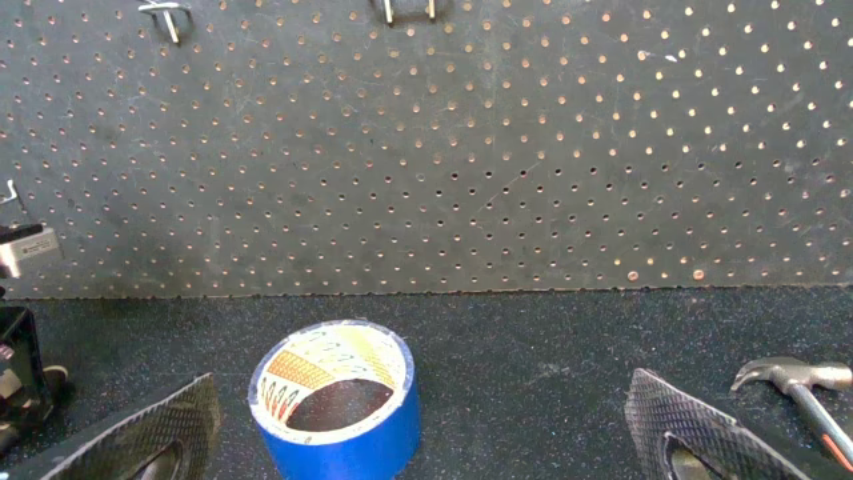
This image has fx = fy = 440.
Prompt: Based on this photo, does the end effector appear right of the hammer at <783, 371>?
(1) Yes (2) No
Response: 2

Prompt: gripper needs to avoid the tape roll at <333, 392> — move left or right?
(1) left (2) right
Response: 2

